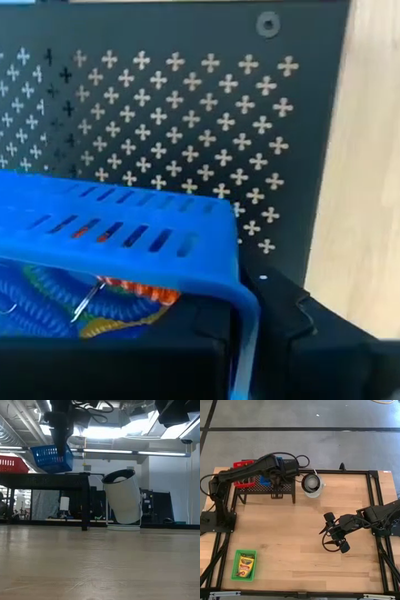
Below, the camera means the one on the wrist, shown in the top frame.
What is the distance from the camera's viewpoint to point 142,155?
0.17m

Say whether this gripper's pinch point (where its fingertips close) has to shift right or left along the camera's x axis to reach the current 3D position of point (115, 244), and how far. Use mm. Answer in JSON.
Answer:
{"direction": "left", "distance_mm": 31}

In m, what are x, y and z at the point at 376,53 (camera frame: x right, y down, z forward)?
(0.128, -0.107, 0.263)

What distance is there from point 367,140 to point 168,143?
0.19 meters

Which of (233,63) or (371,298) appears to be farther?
(371,298)

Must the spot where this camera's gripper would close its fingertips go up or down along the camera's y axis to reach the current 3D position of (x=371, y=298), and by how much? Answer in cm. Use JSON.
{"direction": "down", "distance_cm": 6.8}

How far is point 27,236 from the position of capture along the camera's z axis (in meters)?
0.09

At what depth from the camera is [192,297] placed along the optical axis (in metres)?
0.07

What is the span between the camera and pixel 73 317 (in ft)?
0.54

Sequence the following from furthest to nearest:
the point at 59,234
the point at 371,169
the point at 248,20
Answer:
the point at 371,169, the point at 248,20, the point at 59,234

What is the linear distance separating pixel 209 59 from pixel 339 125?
0.17 meters

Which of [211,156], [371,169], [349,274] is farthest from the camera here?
[349,274]

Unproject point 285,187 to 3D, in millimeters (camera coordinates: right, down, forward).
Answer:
(37, -5, 156)

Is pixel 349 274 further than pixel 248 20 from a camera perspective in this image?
Yes

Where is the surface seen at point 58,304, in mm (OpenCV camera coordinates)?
(-65, 48, 164)

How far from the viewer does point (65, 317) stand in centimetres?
16.4

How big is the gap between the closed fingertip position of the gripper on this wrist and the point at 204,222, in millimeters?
15

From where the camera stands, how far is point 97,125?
0.565 ft

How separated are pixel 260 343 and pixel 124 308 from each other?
3.57 inches

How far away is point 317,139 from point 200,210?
0.06 meters

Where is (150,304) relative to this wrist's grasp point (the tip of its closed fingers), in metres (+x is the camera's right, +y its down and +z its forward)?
(-0.030, 0.023, 0.039)

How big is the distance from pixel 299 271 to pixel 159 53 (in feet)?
0.38

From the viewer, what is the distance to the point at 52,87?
6.79 inches

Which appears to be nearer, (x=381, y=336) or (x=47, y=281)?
(x=47, y=281)

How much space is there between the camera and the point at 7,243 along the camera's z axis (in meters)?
0.09

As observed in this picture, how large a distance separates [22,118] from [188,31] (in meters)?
0.10

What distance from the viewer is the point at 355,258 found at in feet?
1.03
